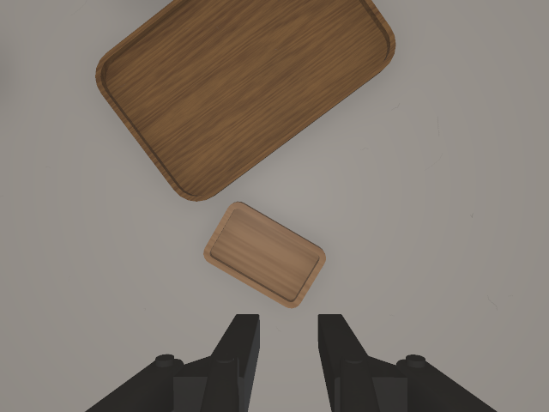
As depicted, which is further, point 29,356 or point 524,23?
point 29,356

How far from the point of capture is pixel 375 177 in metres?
0.434

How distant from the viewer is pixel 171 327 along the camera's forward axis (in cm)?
45.0

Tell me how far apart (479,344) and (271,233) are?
251 millimetres

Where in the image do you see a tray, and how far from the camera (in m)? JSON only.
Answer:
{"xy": [264, 255], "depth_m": 0.439}

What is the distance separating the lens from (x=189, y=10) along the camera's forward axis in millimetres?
420

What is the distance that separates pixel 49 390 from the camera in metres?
0.457

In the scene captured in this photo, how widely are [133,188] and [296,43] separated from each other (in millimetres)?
223

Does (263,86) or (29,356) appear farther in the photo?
(29,356)

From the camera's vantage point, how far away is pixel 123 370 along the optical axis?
45.4cm

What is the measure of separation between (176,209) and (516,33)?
15.26 inches

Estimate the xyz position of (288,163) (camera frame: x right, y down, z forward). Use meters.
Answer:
(0.015, -0.044, 0.434)

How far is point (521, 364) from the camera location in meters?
0.447

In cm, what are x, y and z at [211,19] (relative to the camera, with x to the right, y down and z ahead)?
(-6.3, -18.7, 42.1)

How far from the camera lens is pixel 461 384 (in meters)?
0.450

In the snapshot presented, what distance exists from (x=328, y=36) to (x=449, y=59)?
12.4cm

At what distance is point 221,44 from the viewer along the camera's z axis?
0.423m
